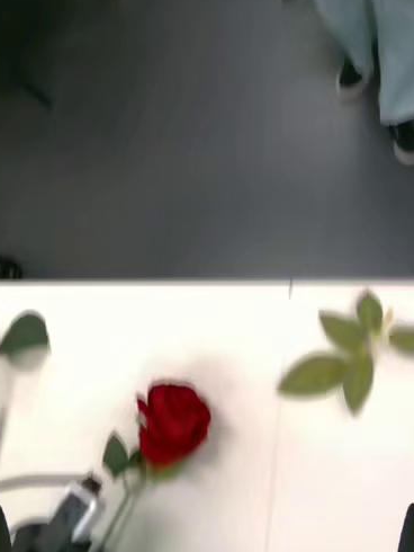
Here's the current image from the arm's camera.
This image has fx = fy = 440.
Say the depth of the spot at pixel x=222, y=455. Answer in metres.
Answer:
0.482
Please identify which of the spot at pixel x=176, y=121 and the spot at pixel x=236, y=290 is nearest the camera.
Answer:
spot at pixel x=236, y=290
Checking: how far is the spot at pixel x=325, y=497 from my camera right now? Answer in metres.
Answer:
0.427
Tell which is farther away: the spot at pixel x=90, y=364 or the spot at pixel x=38, y=106.
Answer:
spot at pixel x=38, y=106
What's the camera's distance to the spot at pixel x=0, y=367? Answer in metres.
Answer:
0.666
